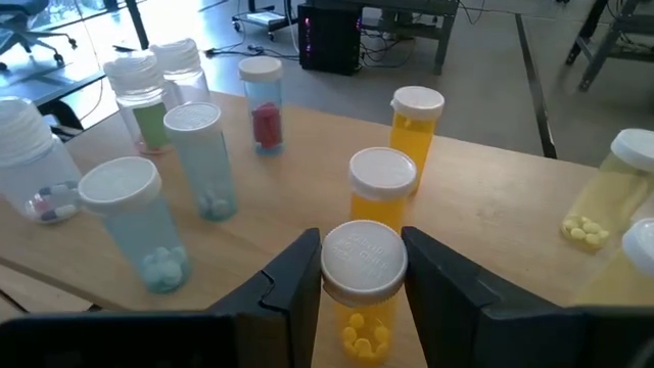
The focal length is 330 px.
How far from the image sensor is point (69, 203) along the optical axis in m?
0.186

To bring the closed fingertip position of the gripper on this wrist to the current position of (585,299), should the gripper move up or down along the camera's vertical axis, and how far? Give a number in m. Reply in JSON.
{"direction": "down", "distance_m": 0.032}

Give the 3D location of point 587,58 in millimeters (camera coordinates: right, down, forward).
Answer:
(2338, -1154, 3025)

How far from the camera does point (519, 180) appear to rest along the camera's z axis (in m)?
0.221

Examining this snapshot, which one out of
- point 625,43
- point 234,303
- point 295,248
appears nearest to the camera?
point 234,303

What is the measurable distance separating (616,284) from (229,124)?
9.97 inches

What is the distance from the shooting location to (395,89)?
257.8cm

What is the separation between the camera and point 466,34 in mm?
3544

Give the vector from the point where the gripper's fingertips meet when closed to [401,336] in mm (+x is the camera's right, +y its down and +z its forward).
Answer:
(18, 47, 32)

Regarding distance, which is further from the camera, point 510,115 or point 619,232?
point 510,115

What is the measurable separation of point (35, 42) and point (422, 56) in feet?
10.966

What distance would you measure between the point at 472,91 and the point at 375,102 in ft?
2.596

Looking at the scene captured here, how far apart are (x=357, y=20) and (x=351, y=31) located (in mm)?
89

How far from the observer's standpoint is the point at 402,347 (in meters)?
0.138

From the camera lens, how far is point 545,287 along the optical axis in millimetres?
161

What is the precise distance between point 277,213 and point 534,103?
2.754 m

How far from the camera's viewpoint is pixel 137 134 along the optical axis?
0.226 m

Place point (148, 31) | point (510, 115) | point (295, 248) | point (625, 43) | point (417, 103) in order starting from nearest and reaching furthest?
1. point (295, 248)
2. point (417, 103)
3. point (510, 115)
4. point (625, 43)
5. point (148, 31)

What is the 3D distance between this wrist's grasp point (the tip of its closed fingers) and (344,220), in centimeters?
8.4

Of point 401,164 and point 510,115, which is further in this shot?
point 510,115

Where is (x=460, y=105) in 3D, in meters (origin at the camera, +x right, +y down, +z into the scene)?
(0.909, -0.560, 2.372)

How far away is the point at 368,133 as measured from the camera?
261 mm

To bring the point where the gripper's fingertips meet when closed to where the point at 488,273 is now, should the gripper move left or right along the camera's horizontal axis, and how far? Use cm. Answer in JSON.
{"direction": "right", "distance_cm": 2.4}

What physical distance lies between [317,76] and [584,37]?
8.085ft

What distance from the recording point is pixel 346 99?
95.80 inches

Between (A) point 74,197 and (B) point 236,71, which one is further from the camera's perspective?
(B) point 236,71

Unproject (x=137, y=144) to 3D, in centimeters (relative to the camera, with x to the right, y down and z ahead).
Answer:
(-14.0, -2.8, 23.5)
